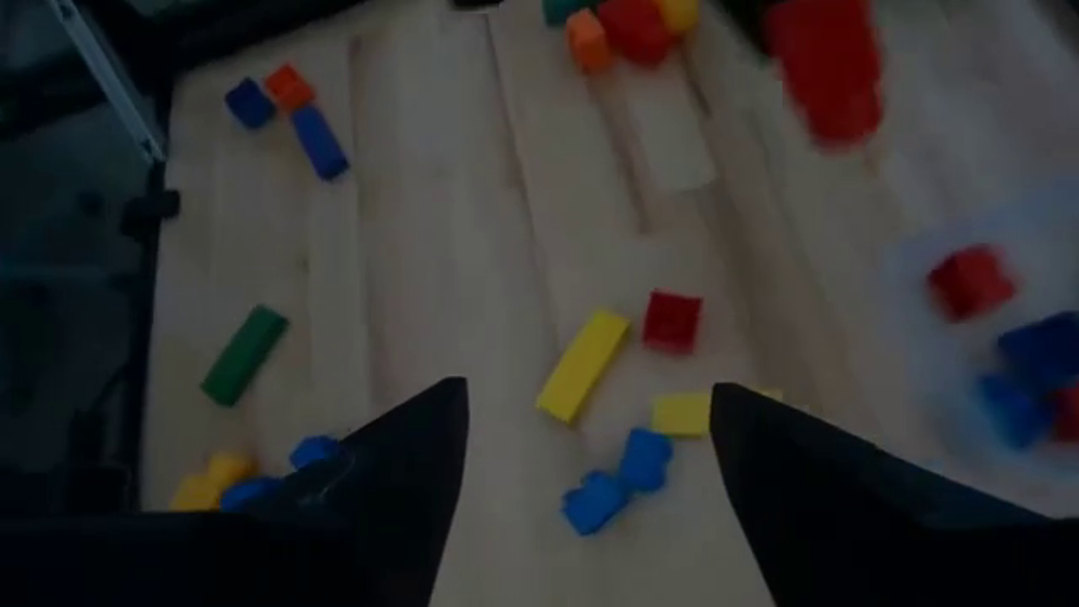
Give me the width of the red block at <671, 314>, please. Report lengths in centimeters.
3.0 centimeters
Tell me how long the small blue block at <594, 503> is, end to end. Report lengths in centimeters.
3.4 centimeters
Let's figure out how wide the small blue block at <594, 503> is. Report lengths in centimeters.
2.3 centimeters
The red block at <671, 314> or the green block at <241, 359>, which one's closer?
the red block
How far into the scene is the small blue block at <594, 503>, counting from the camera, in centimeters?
29.7 centimeters
